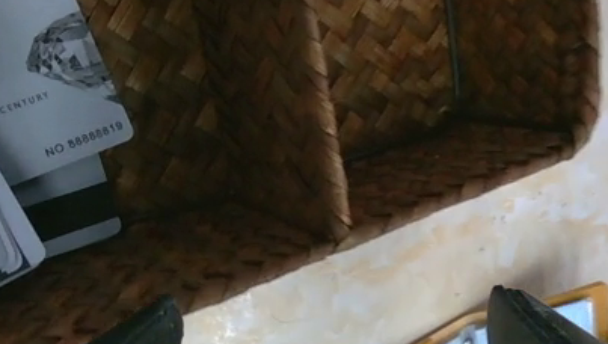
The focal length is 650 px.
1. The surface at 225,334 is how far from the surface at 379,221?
The distance is about 3.9 inches.
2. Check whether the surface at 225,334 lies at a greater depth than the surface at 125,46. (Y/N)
Y.
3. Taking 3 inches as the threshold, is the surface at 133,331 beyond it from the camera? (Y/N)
Y.
